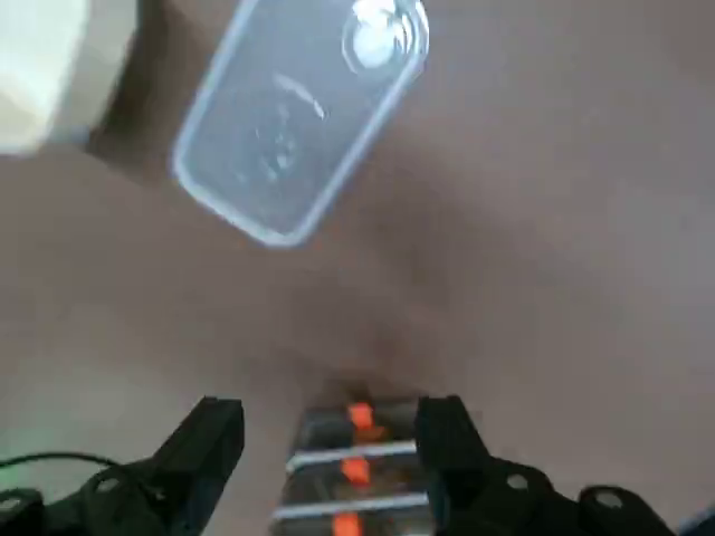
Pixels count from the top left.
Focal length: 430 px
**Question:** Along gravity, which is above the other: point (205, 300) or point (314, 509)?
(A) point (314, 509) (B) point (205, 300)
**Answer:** A

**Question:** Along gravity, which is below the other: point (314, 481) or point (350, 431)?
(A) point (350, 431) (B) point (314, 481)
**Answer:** A

